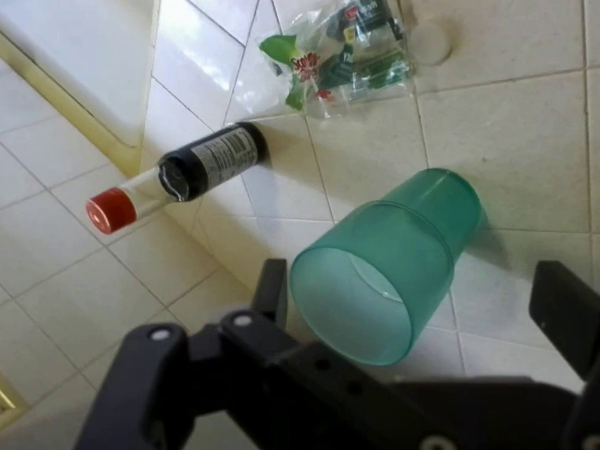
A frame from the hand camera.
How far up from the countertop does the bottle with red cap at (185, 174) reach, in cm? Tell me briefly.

I'd say 17.2 cm.

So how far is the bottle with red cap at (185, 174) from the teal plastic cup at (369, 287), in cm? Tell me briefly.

My estimate is 18.0 cm.

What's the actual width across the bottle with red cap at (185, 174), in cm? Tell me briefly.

I'd estimate 4.3 cm.

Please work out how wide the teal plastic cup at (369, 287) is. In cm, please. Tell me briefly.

I'd put it at 7.9 cm.

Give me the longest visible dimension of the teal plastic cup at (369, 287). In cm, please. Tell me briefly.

I'd say 15.3 cm.

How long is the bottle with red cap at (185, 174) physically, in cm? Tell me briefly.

17.3 cm end to end.

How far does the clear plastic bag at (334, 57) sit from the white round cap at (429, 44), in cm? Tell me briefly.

Just about 6.9 cm.

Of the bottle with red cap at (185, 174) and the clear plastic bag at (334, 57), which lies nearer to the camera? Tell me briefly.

The clear plastic bag.

